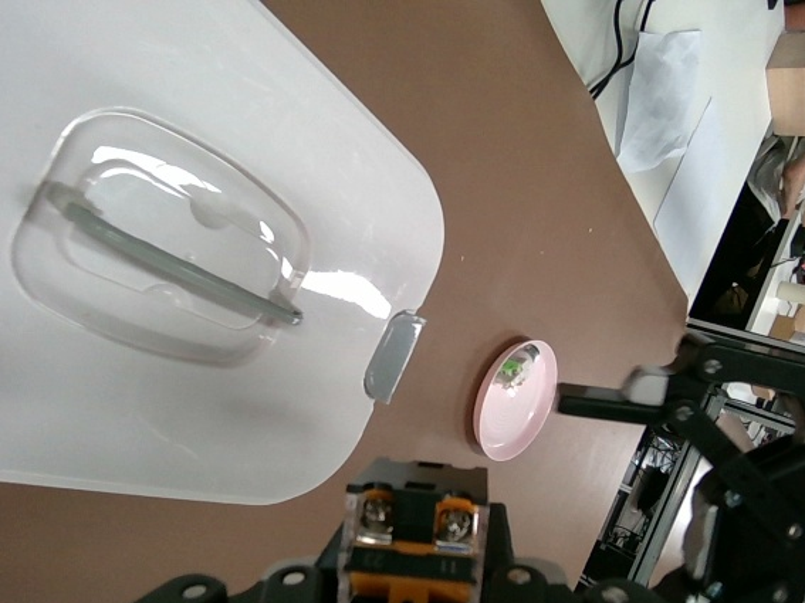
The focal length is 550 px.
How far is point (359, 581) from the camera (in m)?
0.112
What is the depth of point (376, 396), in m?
0.365
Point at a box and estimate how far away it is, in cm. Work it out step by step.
Location: (797, 67)
Edges: (796, 33), (796, 135)
Span in the image = 135 - 33 = 102 px
Physical span ≈ 24.1 cm
Depth = focal length · physical span / span in the image = 550 · 24.1 / 102 = 130.0 cm
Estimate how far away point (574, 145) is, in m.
0.736
